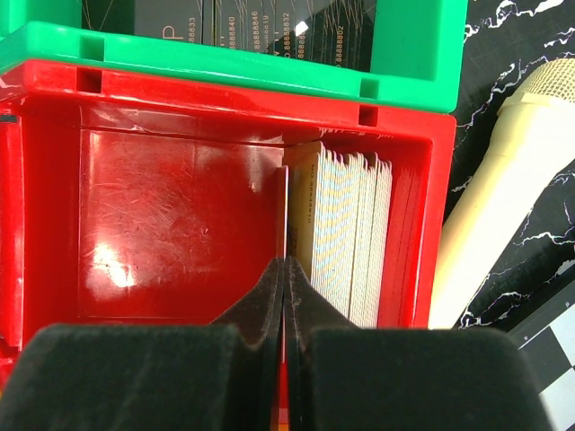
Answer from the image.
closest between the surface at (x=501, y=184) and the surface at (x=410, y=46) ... The surface at (x=410, y=46).
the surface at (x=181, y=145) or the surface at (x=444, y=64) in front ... The surface at (x=444, y=64).
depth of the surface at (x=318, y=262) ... 14.9cm.
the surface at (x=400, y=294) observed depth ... 14.6cm.
